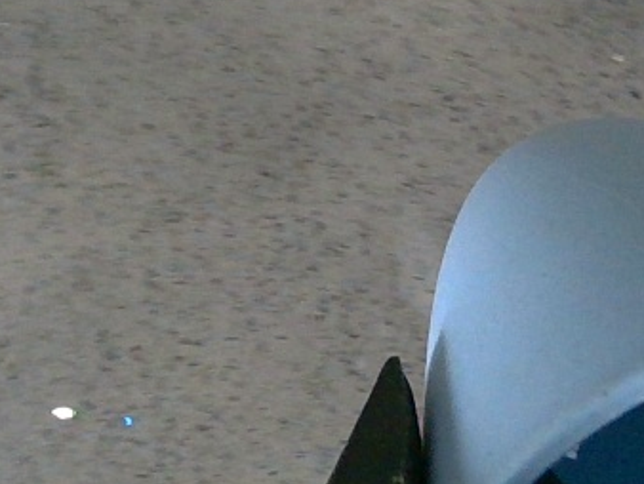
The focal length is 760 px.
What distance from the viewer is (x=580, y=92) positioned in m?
0.261

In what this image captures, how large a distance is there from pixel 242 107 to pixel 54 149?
0.071 meters

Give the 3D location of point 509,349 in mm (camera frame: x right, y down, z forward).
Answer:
(20, 12, 82)

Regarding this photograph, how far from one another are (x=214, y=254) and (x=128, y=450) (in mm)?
78

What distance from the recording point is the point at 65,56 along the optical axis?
277 mm

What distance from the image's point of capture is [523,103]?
0.263 meters

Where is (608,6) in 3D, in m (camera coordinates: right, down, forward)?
(0.100, -0.082, 0.259)

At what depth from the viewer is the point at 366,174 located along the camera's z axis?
0.268 meters

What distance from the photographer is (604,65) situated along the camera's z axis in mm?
260

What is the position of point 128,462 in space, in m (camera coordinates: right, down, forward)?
(-0.070, 0.080, 0.279)

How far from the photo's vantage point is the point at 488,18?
0.263 metres

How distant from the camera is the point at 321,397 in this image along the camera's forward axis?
27.2cm

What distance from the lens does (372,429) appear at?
0.084 meters

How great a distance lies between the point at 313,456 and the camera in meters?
0.273

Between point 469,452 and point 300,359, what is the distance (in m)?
0.200

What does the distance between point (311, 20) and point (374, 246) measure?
83mm

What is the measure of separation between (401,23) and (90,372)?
0.550 ft

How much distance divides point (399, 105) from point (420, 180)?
27 mm
